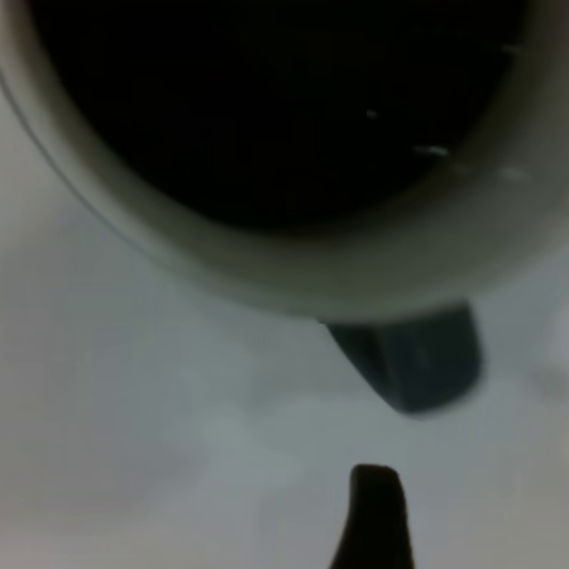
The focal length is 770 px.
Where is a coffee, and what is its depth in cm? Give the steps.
Location: (269, 114)
Edge pixels: (84, 114), (482, 114)
Apparent size = 482 - 84 = 398 px
Real size ≈ 10.1 cm
Distance from the camera = focal length × real size / apparent size = 770 × 10.1 / 398 = 19.5 cm
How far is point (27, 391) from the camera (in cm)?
19.8
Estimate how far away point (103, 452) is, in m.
0.211
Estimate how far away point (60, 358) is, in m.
0.197
